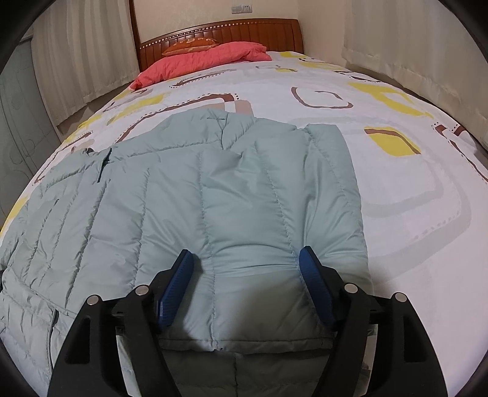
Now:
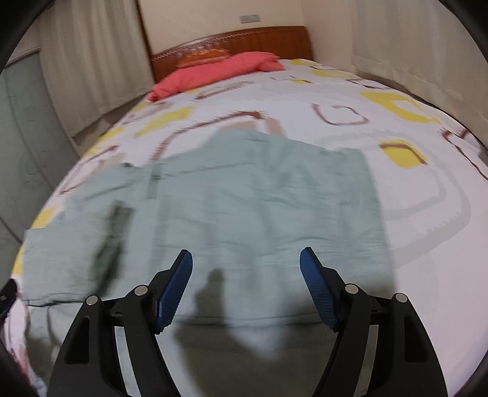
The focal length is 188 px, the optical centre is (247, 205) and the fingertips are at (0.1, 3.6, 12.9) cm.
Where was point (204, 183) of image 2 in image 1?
[147, 165]
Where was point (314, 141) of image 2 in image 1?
[284, 121]
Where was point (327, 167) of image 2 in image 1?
[294, 147]
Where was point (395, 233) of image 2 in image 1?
[384, 233]
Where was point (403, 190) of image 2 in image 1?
[394, 181]
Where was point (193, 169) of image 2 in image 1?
[143, 151]
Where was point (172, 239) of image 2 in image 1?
[100, 229]
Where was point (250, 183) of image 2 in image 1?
[196, 165]
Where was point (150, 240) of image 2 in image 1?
[83, 229]
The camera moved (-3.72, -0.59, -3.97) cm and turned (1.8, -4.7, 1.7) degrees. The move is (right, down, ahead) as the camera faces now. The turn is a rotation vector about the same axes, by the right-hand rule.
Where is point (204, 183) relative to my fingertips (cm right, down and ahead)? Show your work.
Match in image 1: (147, 165)
Lens distortion: too large to triangulate
Depth ≈ 21.4 cm
Right of the camera = (x - centre x) * depth / focal length = (204 - 247) * 21.4 / 188 = -4.9 cm
Down from the camera = (y - centre y) * depth / focal length = (183 - 205) * 21.4 / 188 = -2.5 cm
From the fingertips = (right, down, depth) - fingertips = (-4.9, -2.5, 21.4) - (0.1, 3.6, 12.9) = (-5.0, -6.1, 8.5) cm
Between the fingers? no
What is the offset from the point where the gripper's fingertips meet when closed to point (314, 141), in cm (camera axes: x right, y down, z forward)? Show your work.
Match in image 1: (284, 121)
Lens distortion: too large to triangulate
Depth ≈ 27.0 cm
Right of the camera ≈ 10.6 cm
Down from the camera ≈ -10.0 cm
From the fingertips = (right, down, depth) - fingertips = (10.6, -10.0, 27.0) - (0.1, 3.6, 12.9) = (10.5, -13.6, 14.1) cm
Between the fingers? no
